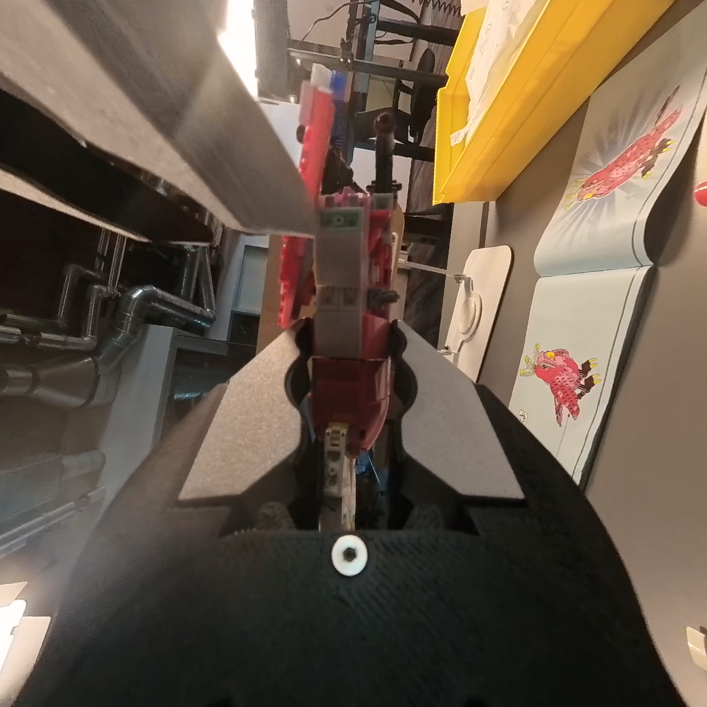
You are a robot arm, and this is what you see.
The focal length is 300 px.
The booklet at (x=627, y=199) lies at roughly 9.4 inches from the camera.
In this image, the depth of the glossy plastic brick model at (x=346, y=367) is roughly 4.2 inches.
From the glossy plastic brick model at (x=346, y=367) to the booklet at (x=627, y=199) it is 11.4 inches.
